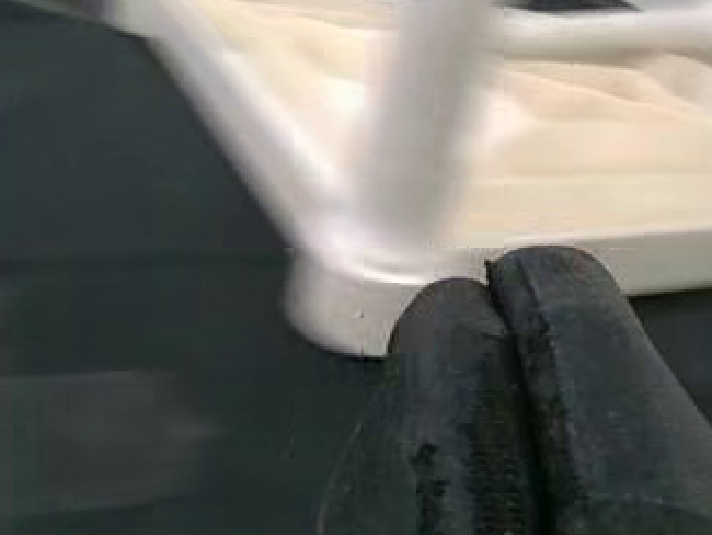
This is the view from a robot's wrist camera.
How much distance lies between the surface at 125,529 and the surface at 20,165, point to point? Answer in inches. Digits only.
7.8
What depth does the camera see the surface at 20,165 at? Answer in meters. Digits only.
0.383
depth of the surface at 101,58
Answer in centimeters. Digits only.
51.0
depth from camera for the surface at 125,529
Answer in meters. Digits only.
0.238
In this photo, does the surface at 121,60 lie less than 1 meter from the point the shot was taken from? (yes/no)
Yes.
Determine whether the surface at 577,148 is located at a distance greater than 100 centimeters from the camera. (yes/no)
No.
